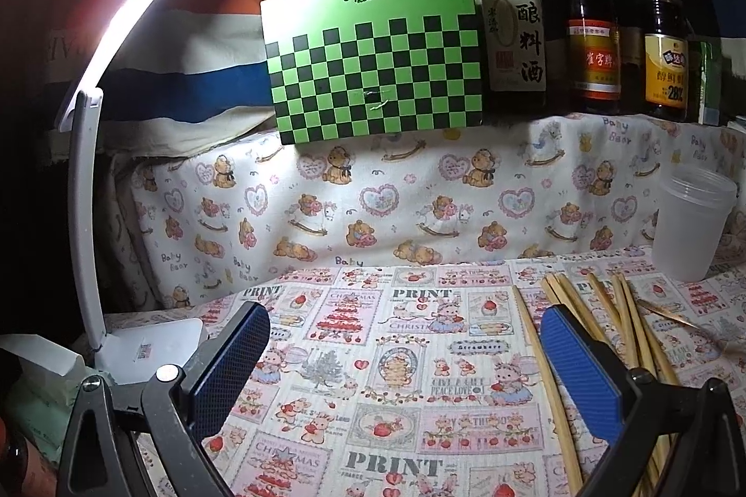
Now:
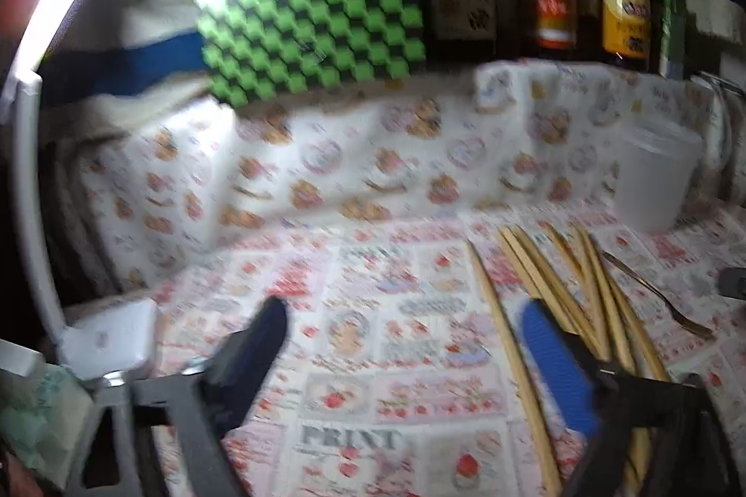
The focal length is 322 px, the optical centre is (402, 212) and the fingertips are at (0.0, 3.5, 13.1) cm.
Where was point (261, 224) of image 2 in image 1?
[314, 259]
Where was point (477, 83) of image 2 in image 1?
[529, 135]
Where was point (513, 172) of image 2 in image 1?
[559, 221]
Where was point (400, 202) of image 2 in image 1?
[451, 247]
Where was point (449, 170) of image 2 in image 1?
[500, 217]
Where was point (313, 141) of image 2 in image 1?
[372, 183]
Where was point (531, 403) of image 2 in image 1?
[567, 439]
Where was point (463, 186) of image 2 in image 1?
[512, 233]
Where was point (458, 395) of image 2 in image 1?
[500, 430]
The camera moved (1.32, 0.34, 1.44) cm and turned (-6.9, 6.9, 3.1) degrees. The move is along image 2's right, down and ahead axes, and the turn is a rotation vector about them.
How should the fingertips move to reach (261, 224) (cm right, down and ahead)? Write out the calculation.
Same point in image 1: (314, 259)
Lens distortion: too large to triangulate
Depth ≈ 31.3 cm
Right of the camera ≈ -14.7 cm
Down from the camera ≈ 1.3 cm
Offset = (right, down, depth) - fingertips = (-14.7, 1.3, 31.3) - (0.0, 3.5, 13.1) = (-14.7, -2.2, 18.2) cm
If I closed now, would that point be between the fingertips? no
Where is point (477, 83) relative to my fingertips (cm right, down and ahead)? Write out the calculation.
Same point in image 1: (529, 135)
Lens distortion: small
Without the rotation = (529, 135) rotated by (6.9, -6.9, -3.1) degrees = (485, 91)
Disparity in x = 485 - 477 = 8 px, too small to triangulate
Depth ≈ 25.8 cm
Right of the camera ≈ 6.6 cm
Down from the camera ≈ -11.2 cm
Offset = (right, down, depth) - fingertips = (6.6, -11.2, 25.8) - (0.0, 3.5, 13.1) = (6.6, -14.7, 12.7) cm
If I closed now, would that point be between the fingertips? no
